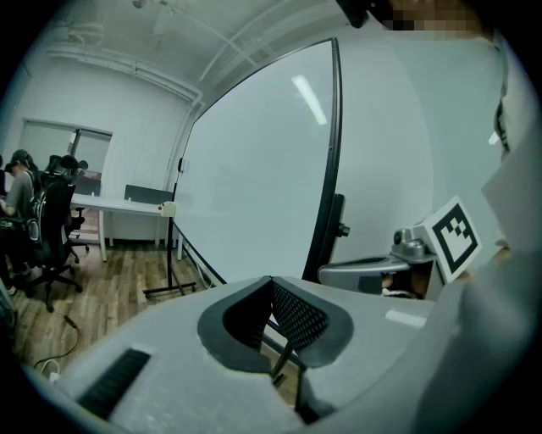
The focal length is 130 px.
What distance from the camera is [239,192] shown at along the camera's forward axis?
1.181ft

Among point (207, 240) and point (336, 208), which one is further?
point (207, 240)

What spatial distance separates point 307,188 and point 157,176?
263.5 centimetres

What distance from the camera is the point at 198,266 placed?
1.598 meters

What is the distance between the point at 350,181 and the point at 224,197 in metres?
0.618

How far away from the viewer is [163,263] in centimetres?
147.6

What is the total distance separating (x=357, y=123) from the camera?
57.9 centimetres

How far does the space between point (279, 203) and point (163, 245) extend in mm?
2697

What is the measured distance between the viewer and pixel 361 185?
0.571m

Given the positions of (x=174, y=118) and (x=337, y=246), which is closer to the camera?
(x=337, y=246)

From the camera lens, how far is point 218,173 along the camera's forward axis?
0.459 meters

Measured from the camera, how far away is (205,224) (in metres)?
0.499

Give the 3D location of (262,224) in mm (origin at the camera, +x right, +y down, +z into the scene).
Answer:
(-20, 20, 289)

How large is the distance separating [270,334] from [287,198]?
3.538 feet

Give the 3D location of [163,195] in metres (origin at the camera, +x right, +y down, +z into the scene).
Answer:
(-1.846, -0.343, 1.778)

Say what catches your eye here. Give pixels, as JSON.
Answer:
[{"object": "whiteboard", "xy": [254, 169]}]

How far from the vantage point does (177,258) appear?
5.675 ft

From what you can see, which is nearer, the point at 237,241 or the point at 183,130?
the point at 237,241
